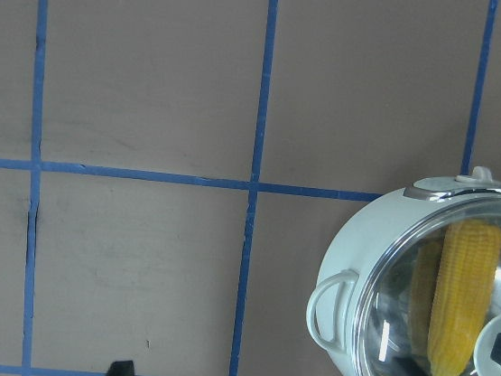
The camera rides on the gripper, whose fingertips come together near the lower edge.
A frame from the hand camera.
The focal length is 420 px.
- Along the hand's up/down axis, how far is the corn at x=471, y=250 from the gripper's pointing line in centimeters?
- 0.2 centimetres up.
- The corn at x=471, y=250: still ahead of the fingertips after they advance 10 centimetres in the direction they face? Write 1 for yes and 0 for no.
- 1
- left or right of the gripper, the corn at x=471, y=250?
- Right.
